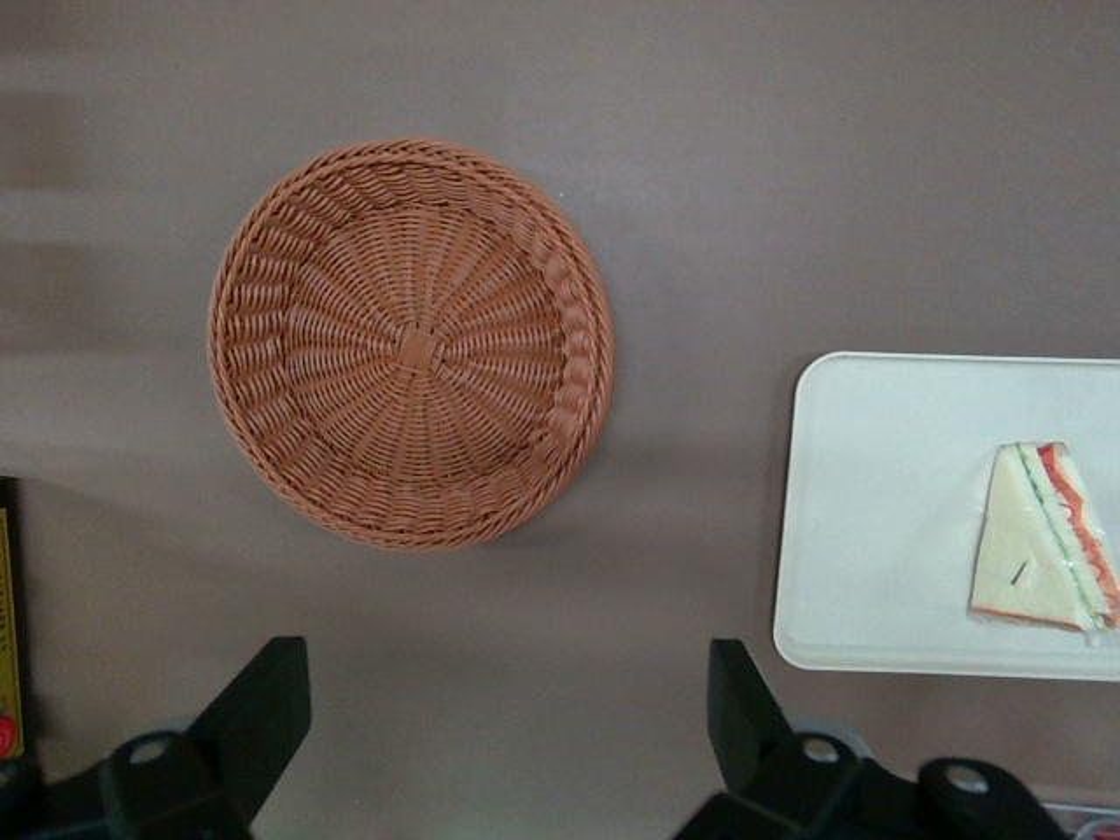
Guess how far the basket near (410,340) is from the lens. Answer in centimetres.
That's 52.1 cm.

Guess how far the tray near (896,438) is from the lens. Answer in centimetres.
That's 53.5 cm.

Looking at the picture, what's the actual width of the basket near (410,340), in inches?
Somewhere near 11.4 in.

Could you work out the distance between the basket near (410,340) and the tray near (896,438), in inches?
I'd say 15.3 in.

